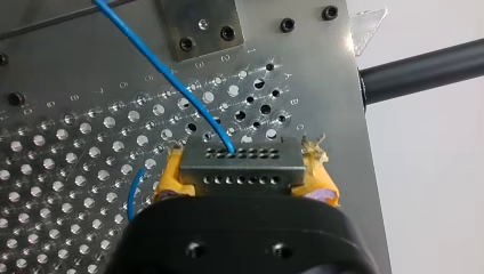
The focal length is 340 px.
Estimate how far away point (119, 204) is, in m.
0.305
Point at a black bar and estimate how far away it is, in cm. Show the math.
Location: (444, 66)
Opposite edges: (420, 54), (429, 88)
Size in the image = sqrt((429 - 420)^2 + (88 - 54)^2) = 35 px
True size ≈ 3.3 cm
Depth = focal length * true size / size in the image = 340 * 3.3 / 35 = 32.1 cm
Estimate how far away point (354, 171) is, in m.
0.294
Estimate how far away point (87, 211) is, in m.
0.307
